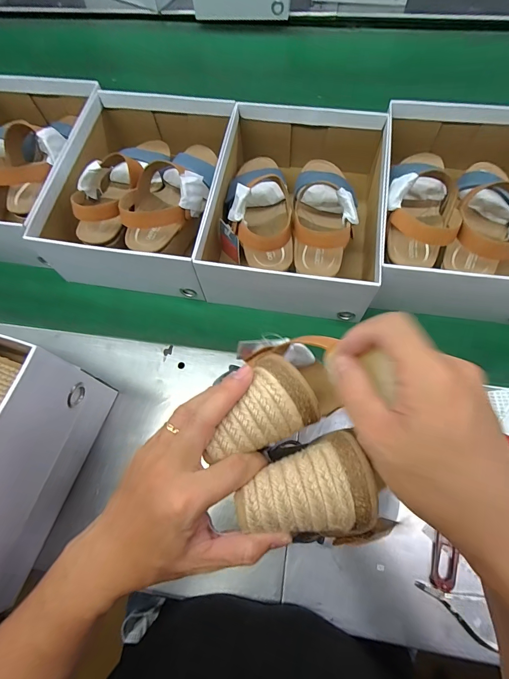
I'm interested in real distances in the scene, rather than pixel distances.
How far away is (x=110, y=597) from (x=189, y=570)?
50mm

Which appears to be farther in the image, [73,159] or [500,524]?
[73,159]

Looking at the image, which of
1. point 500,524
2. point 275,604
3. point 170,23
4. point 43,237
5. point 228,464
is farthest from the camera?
point 170,23

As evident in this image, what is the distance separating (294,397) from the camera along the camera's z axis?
0.224 meters

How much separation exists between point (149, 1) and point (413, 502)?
111.0cm

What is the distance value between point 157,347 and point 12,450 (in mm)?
239

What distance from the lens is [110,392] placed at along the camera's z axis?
0.440 metres

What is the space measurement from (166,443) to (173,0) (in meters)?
1.049

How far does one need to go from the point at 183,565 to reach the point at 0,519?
185 mm

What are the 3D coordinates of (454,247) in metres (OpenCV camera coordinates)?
(0.260, -0.120, 0.448)

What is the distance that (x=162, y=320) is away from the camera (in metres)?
0.538

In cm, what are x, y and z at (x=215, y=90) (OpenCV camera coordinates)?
(-10.5, -67.0, 92.3)

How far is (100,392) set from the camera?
398 millimetres

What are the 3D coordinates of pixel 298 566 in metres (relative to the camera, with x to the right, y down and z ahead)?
(0.050, 0.257, 0.389)

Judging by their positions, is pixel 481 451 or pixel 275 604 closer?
pixel 481 451

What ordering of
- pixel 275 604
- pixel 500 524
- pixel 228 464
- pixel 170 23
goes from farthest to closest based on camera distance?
pixel 170 23 > pixel 275 604 > pixel 228 464 > pixel 500 524

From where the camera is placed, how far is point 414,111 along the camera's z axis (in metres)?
0.522

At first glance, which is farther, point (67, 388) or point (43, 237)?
point (43, 237)

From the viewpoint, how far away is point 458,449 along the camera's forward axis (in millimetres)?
162

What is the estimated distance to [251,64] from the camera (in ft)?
2.903

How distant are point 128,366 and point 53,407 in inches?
6.69

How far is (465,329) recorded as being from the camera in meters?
0.505

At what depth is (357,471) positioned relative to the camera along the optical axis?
0.665 ft
